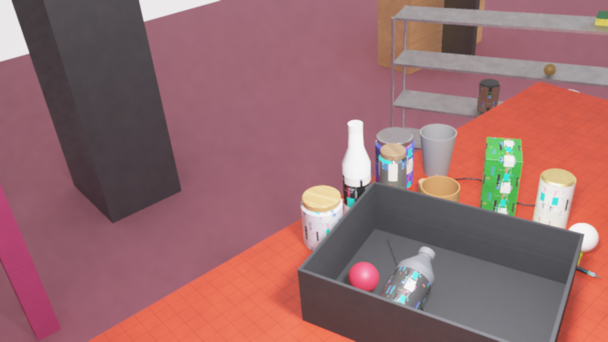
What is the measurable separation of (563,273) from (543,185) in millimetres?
186

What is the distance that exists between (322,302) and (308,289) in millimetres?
33

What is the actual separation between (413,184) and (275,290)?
464 millimetres

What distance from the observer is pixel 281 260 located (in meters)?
1.16

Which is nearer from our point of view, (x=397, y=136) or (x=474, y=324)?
(x=474, y=324)

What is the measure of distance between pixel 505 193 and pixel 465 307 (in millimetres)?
270

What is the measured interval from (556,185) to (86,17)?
1807 millimetres

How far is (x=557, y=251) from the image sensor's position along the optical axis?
101.5cm

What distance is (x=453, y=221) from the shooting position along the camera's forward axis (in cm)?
110.1

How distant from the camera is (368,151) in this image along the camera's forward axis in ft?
9.73

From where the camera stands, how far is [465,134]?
1550mm

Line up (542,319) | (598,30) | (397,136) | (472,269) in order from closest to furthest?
(542,319) < (472,269) < (397,136) < (598,30)

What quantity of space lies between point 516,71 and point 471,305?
1214 millimetres

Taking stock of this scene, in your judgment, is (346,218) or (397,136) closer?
(346,218)

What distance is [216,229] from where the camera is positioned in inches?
97.98

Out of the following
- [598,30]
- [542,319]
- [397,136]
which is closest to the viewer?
[542,319]

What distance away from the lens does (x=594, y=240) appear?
1.08 meters

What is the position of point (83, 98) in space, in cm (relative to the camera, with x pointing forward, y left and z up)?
(227.5, 88.5, 29.3)

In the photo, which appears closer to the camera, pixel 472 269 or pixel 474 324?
pixel 474 324

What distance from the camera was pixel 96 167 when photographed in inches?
95.31

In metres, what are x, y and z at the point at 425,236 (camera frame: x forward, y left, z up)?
(1.156, -0.249, -0.134)

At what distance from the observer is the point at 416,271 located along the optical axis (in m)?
0.97

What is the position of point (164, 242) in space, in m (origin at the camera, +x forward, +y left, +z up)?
(2.433, 0.599, -0.308)
